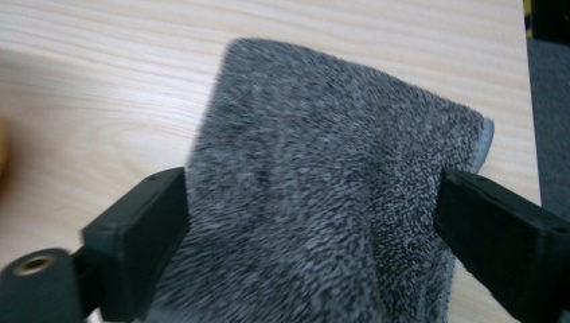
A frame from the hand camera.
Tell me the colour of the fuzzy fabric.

The fuzzy fabric is dark grey.

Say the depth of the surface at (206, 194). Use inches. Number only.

4.2

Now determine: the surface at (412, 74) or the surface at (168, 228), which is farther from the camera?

surface at (412, 74)

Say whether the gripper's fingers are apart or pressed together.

apart

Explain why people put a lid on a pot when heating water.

A lid keeps the heat in, so the water boils sooner.

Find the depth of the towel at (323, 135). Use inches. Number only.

4.8

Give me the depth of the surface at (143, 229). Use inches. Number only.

2.6

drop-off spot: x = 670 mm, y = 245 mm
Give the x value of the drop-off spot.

670 mm

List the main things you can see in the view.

a fuzzy cloth, a wooden surface, two gripper fingers

